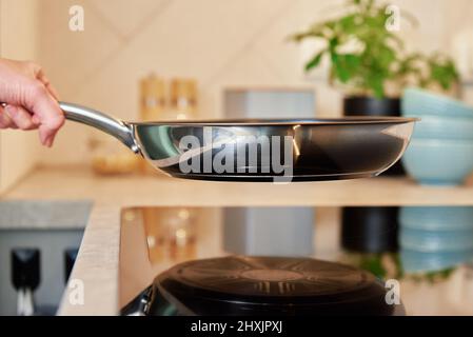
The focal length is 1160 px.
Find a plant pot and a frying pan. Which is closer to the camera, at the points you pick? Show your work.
Plant pot: at (375, 111), depth ≈ 207.8 cm
Frying pan: at (259, 146), depth ≈ 105.2 cm
Compare the depths: 105.2 < 207.8
Closer to the camera: frying pan
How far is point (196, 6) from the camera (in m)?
2.246
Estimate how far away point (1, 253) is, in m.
1.580
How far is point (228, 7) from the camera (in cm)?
225.9
